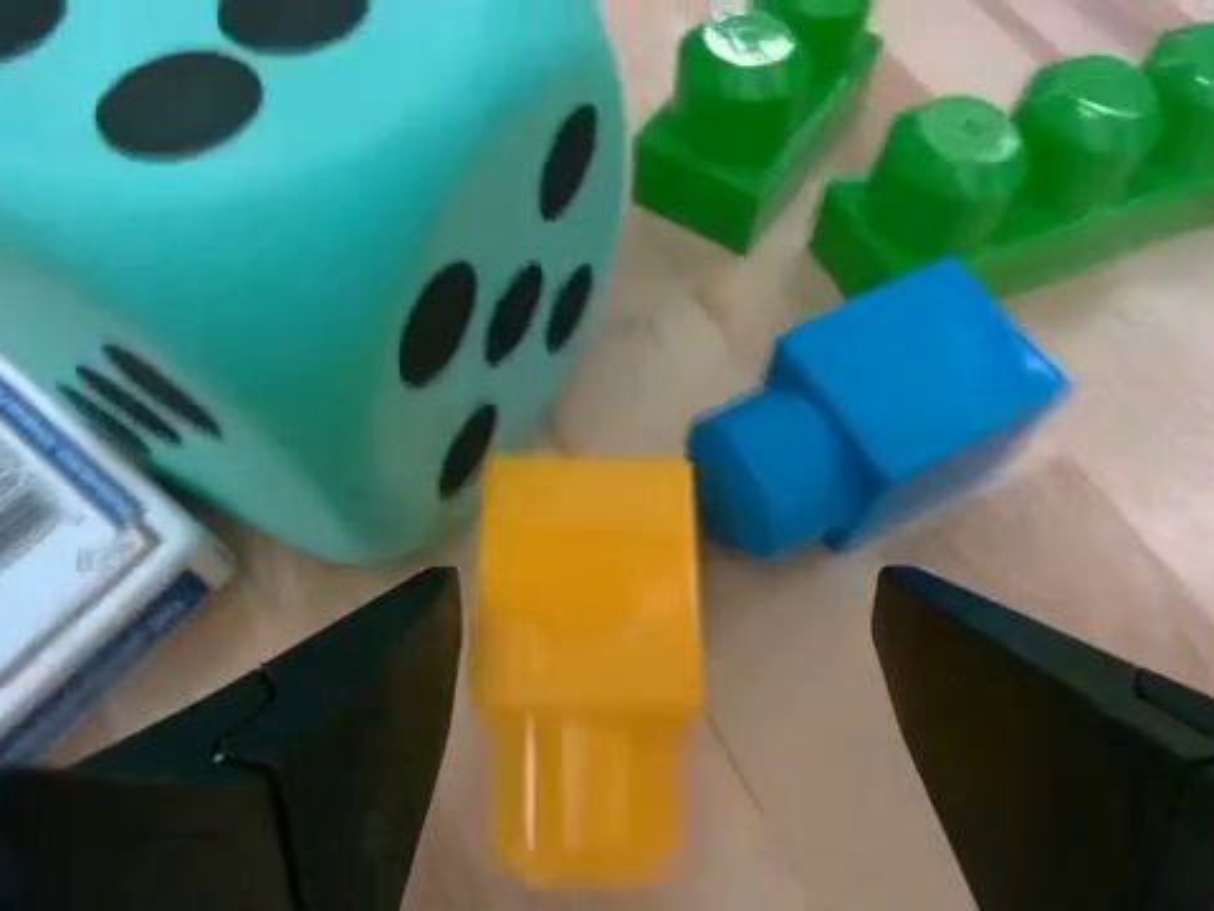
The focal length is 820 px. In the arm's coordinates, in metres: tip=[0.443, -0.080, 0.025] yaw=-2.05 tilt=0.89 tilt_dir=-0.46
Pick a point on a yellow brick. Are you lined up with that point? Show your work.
Yellow brick: pixel (582, 608)
Where the gripper would land if lowered vertically: (681, 614)
Offset right in the image ≈ -0.013 m
Offset up in the image ≈ 0.000 m
Image right, in the arm's axes = (cos(yaw), sin(yaw)) = (cos(-2.05), sin(-2.05)) = (-0.461, -0.887)
Image up, in the arm's axes = (-sin(yaw), cos(yaw)) = (0.887, -0.461)
Move = offset right · image right + offset up · image up = -0.013 · (-0.461, -0.887) + 0.000 · (0.887, -0.461) = (0.006, 0.012) m
Goal = tip + move = (0.443, -0.080) + (0.006, 0.012) = (0.449, -0.068) m
Length of the move = √(0.006² + 0.012²) = 0.013 m
Lined up (within 0.02 m)? 0.013 < 0.02, so yes
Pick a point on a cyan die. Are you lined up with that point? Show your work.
Cyan die: pixel (261, 241)
Where the gripper would land if lowered vertically: (681, 614)
Offset right in the image ≈ -0.043 m
Offset up in the image ≈ 0.022 m
Image right, in the arm's axes = (cos(yaw), sin(yaw)) = (cos(-2.05), sin(-2.05)) = (-0.461, -0.887)
Image up, in the arm's axes = (-sin(yaw), cos(yaw)) = (0.887, -0.461)
Move = offset right · image right + offset up · image up = -0.043 · (-0.461, -0.887) + 0.022 · (0.887, -0.461) = (0.039, 0.028) m
Goal = tip + move = (0.443, -0.080) + (0.039, 0.028) = (0.482, -0.052) m
Length of the move = √(0.039² + 0.028²) = 0.048 m
Lined up (within 0.02 m)? 0.048 ≥ 0.02, so no
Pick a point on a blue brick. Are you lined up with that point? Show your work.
Blue brick: pixel (881, 403)
Where the gripper would land if lowered vertically: (681, 614)
Offset right in the image ≈ 0.033 m
Offset up in the image ≈ 0.034 m
Image right, in the arm's axes = (cos(yaw), sin(yaw)) = (cos(-2.05), sin(-2.05)) = (-0.461, -0.887)
Image up, in the arm's axes = (-sin(yaw), cos(yaw)) = (0.887, -0.461)
Move = offset right · image right + offset up · image up = 0.033 · (-0.461, -0.887) + 0.034 · (0.887, -0.461) = (0.015, -0.045) m
Goal = tip + move = (0.443, -0.080) + (0.015, -0.045) = (0.458, -0.125) m
Length of the move = √(0.015² + (-0.045)²) = 0.047 m
Lined up (within 0.02 m)? 0.047 ≥ 0.02, so no
